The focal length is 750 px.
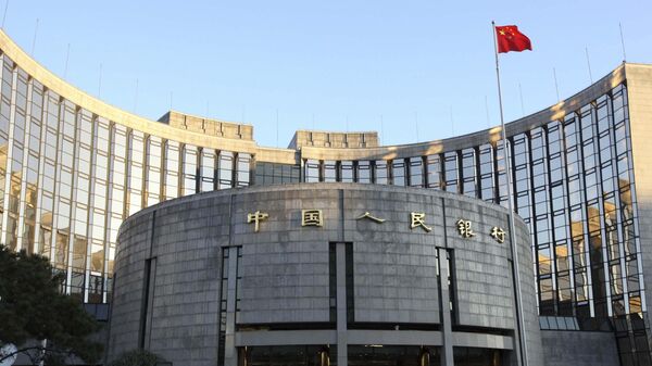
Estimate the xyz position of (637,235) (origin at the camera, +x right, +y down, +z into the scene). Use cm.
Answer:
(3128, 524, 7550)

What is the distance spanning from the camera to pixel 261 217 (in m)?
52.8

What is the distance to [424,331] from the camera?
169ft

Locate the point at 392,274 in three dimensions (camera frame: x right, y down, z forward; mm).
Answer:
(4628, 6321, 52031)

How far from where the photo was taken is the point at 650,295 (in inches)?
2926

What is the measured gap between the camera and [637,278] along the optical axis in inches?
2972

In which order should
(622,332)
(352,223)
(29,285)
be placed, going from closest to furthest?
1. (29,285)
2. (352,223)
3. (622,332)

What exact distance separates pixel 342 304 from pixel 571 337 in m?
32.7

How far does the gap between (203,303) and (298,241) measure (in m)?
7.83

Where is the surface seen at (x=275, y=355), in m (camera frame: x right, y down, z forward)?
(-3.47, 11.86, 51.56)

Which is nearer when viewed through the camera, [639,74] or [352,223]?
[352,223]

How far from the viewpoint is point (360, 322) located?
50.3 metres

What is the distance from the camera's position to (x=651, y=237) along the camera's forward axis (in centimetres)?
7481

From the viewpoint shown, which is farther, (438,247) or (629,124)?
(629,124)

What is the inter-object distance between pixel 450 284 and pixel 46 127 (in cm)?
4779

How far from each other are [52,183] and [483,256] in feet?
153

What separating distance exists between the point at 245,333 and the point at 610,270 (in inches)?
1786

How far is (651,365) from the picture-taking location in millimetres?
74125

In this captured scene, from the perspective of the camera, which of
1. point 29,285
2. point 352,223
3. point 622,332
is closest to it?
point 29,285

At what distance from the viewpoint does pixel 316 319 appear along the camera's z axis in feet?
164

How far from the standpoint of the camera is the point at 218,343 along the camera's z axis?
166 ft

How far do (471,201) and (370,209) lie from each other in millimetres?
8661

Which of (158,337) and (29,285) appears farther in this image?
(158,337)
